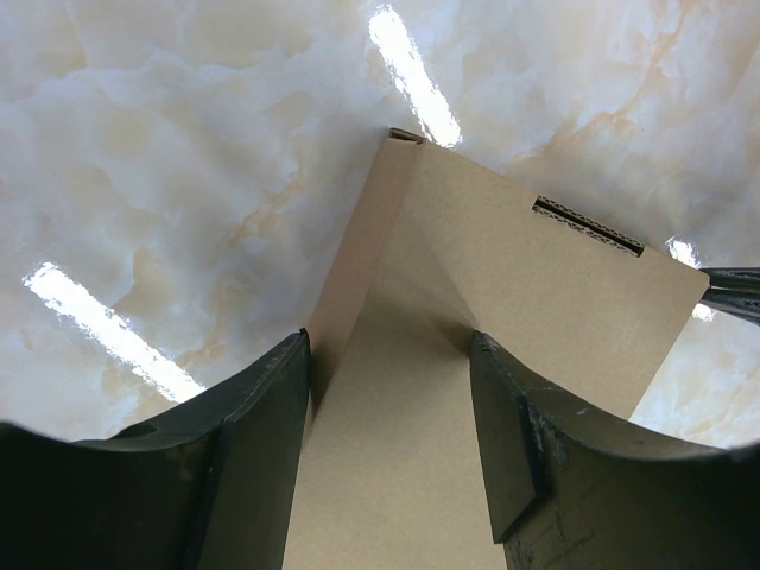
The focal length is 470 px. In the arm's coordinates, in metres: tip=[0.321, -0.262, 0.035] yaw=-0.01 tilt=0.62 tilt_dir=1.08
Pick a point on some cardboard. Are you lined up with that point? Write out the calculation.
Cardboard: at (453, 249)
Going straight down, the gripper lands at: (389, 345)
Gap right in the image: about 0.017 m
Gap up in the image: about 0.033 m
Image right, in the arm's axes = (cos(yaw), sin(yaw)) = (cos(-0.01), sin(-0.01)) = (1.000, -0.010)
Image up, in the arm's axes = (-sin(yaw), cos(yaw)) = (0.010, 1.000)
Move = gap right * image right + gap up * image up = 0.017 * (1.000, -0.010) + 0.033 * (0.010, 1.000) = (0.017, 0.033) m
New position = tip + move = (0.321, -0.262) + (0.017, 0.033) = (0.338, -0.229) m
Distance to move = sqrt(0.017^2 + 0.033^2) = 0.037 m
Lined up (within 0.02 m)? 0.037 >= 0.02, so no
